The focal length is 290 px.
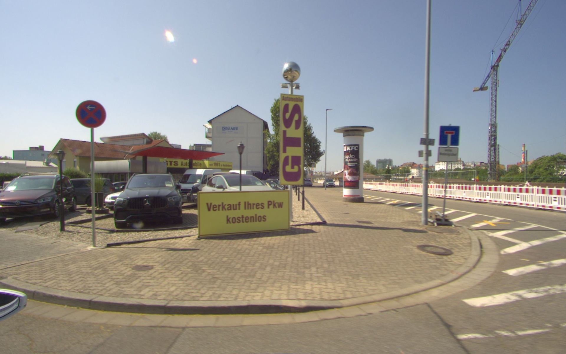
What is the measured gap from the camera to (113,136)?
4973 cm

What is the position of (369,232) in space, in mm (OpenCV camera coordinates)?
(2314, 1280, 7737)

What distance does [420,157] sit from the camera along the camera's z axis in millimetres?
9138

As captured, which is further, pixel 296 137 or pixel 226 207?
pixel 296 137

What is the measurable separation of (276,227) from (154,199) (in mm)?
3929

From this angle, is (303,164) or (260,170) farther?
(260,170)

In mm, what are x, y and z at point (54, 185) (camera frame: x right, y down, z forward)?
(-9232, 130, 11659)

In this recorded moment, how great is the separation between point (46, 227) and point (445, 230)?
1191cm

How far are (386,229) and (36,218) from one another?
12349 millimetres

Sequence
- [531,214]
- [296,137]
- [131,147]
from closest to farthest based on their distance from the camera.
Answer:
[296,137], [531,214], [131,147]

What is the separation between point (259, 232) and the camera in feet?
24.6

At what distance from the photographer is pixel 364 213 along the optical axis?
38.4ft

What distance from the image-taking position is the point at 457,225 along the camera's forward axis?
30.1 feet

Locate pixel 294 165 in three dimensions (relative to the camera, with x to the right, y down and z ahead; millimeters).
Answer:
(334, -489, 8688)

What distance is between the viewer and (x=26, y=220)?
10.1m

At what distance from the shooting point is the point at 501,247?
22.2 ft

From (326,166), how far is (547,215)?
2632cm

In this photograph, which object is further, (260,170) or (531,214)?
(260,170)

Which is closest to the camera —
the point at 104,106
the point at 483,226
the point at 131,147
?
the point at 104,106

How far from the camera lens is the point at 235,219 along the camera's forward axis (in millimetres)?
7284

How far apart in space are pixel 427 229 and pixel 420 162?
2059 mm

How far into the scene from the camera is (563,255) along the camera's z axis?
5911 millimetres

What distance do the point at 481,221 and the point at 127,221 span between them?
12016 millimetres
